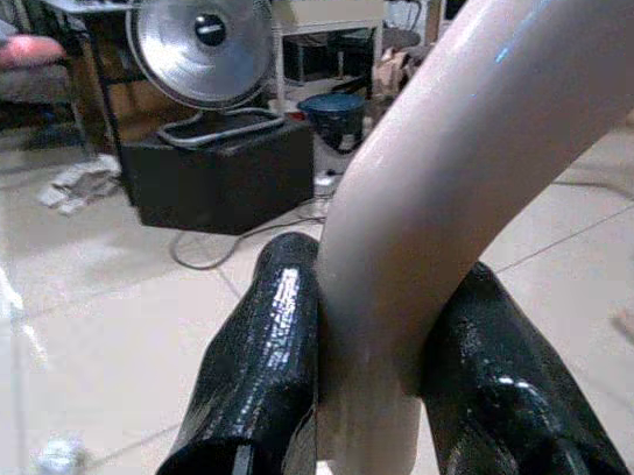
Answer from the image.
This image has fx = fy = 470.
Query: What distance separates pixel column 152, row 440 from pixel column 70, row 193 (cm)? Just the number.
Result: 115
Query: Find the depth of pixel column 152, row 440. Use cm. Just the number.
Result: 91
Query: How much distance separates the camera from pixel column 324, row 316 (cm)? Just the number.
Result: 7
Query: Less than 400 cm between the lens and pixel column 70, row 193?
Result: yes
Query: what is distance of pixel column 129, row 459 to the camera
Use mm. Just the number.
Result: 880
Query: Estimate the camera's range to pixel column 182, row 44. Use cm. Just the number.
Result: 134
